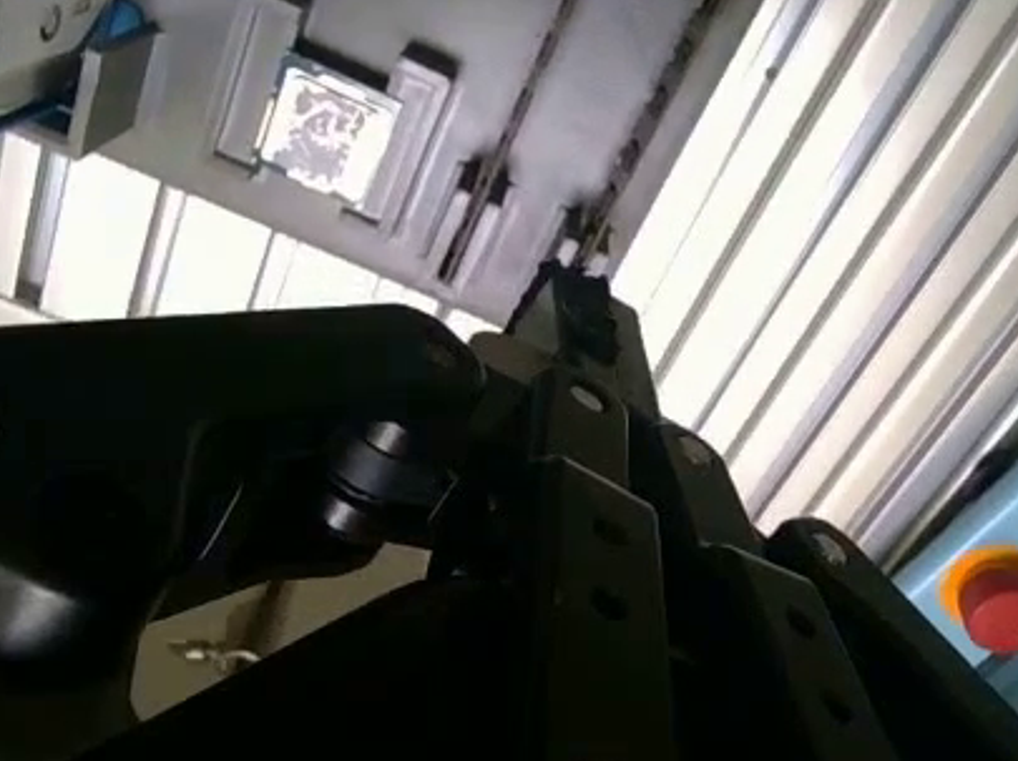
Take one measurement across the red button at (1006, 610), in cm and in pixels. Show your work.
Real span ≈ 3.0 cm
Edge pixels: (1006, 566), (1006, 654)
Apparent span = 654 - 566 = 88 px
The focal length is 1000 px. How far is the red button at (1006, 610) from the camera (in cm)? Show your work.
Distance from the camera = focal length * real span / apparent span = 1000 * 3.0 / 88 = 34.1 cm
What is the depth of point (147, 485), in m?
0.076
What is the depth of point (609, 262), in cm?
32.6
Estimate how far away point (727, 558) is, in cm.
10.0
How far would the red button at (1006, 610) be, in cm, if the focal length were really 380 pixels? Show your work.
Distance from the camera = focal length * real span / apparent span = 380 * 3.0 / 88 = 13.0 cm
